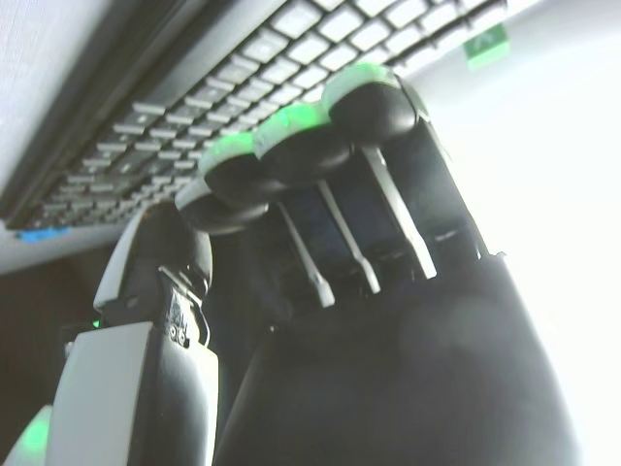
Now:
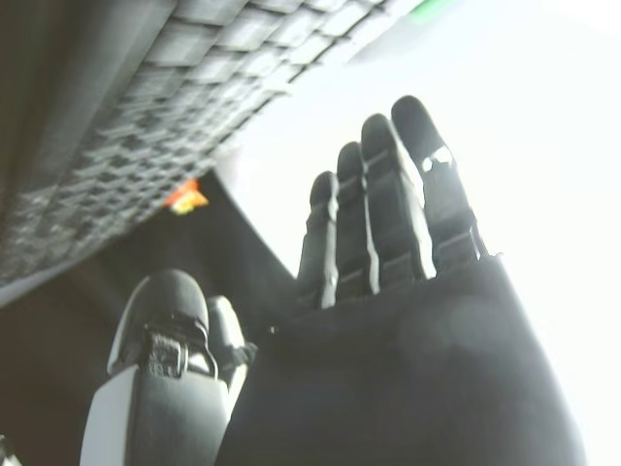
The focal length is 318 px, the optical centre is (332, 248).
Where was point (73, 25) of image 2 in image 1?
out of view
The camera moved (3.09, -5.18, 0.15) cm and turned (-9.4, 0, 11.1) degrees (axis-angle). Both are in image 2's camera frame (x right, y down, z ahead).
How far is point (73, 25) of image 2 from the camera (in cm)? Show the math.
Same point in image 1: out of view, so can't triangulate
Depth by eye: about 7.1 cm
